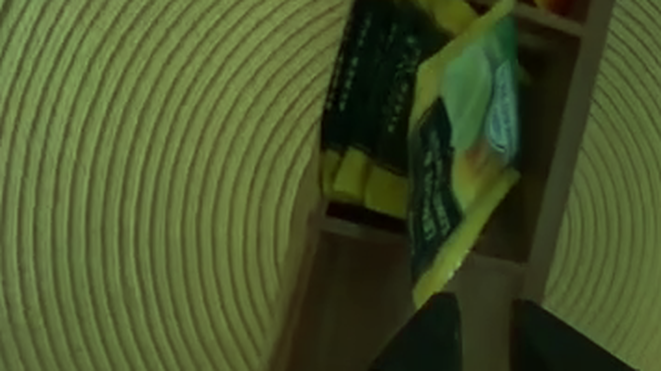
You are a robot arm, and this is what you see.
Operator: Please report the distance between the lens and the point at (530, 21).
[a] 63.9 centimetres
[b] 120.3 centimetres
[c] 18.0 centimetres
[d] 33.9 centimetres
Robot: [c] 18.0 centimetres
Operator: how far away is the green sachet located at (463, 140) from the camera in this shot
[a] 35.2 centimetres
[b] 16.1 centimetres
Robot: [b] 16.1 centimetres
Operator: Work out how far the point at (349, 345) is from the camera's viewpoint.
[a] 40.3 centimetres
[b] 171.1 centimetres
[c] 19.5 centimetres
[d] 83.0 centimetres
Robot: [c] 19.5 centimetres
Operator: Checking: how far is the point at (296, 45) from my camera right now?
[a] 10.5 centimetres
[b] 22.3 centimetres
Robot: [b] 22.3 centimetres
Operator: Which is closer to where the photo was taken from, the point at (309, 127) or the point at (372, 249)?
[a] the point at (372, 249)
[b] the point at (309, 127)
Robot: [a] the point at (372, 249)
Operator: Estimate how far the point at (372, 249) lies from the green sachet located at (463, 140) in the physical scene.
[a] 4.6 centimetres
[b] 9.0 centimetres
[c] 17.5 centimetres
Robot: [a] 4.6 centimetres
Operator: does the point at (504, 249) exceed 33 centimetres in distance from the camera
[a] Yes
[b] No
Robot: [b] No
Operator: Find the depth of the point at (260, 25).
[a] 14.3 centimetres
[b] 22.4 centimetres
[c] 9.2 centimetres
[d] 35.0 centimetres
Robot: [b] 22.4 centimetres
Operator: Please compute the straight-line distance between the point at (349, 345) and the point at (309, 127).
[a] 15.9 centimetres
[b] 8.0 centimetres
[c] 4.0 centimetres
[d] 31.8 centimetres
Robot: [b] 8.0 centimetres
